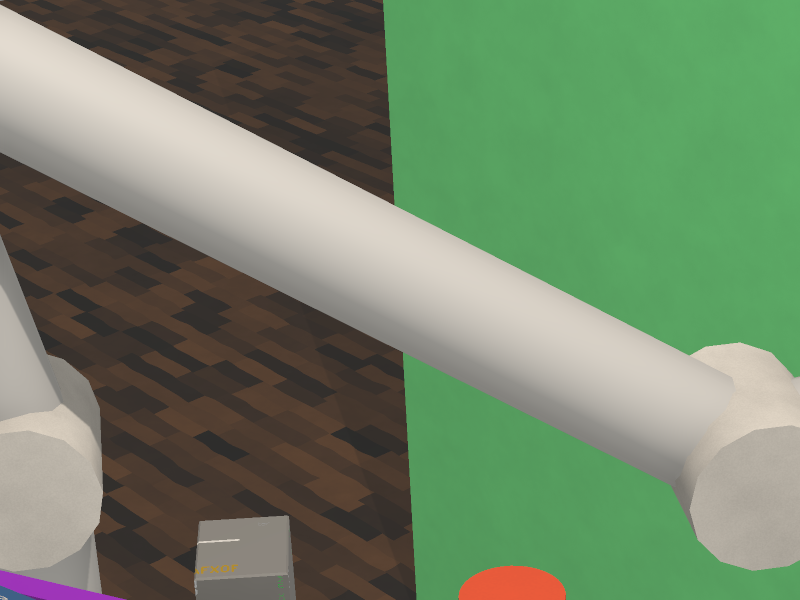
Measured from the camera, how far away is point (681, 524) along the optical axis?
2.032 m

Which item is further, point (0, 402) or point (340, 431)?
point (340, 431)

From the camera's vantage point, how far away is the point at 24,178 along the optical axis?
12.022 feet

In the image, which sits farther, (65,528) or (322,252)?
(65,528)

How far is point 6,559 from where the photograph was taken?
0.975 m

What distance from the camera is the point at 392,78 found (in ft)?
7.060

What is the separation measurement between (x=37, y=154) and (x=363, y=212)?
13.7cm

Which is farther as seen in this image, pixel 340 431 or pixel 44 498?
pixel 340 431

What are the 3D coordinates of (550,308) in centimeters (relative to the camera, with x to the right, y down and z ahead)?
(6.4, 0.4, 92.9)

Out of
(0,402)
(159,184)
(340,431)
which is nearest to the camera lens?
(159,184)

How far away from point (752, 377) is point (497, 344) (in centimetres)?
12.1

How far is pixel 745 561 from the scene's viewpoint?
3.106ft

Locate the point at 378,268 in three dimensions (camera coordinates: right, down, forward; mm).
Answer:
(-9, -13, 909)

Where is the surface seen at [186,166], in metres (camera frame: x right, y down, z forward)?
(-0.087, -0.055, 0.894)

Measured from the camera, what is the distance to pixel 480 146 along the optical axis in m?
2.080

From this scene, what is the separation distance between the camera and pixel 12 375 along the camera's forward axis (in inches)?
37.51

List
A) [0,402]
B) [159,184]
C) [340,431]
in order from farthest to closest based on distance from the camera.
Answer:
[340,431] > [0,402] > [159,184]

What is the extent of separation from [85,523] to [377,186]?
102.50 inches

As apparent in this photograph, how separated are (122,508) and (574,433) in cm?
180.7

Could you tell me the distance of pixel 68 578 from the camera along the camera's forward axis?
1.002 metres

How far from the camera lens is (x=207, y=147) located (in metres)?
0.897

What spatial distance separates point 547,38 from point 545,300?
1.054 meters

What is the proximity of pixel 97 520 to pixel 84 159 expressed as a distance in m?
0.176
